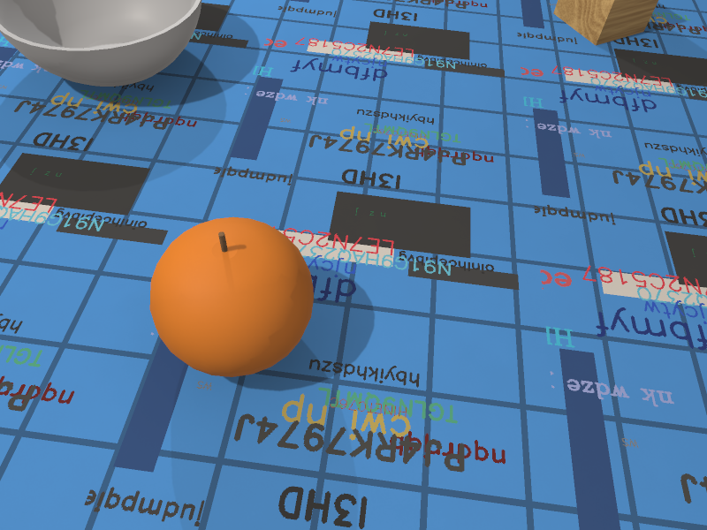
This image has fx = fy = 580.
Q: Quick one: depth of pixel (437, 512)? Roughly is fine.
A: 0.25 meters
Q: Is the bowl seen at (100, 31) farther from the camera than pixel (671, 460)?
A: yes
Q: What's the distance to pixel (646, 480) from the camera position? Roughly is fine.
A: 0.26 meters
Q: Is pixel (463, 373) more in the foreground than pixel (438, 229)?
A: yes
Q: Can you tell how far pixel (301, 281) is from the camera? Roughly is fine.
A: 0.26 meters
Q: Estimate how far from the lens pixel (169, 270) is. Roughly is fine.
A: 0.24 meters
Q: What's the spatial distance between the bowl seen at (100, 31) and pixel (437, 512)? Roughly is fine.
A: 0.42 meters
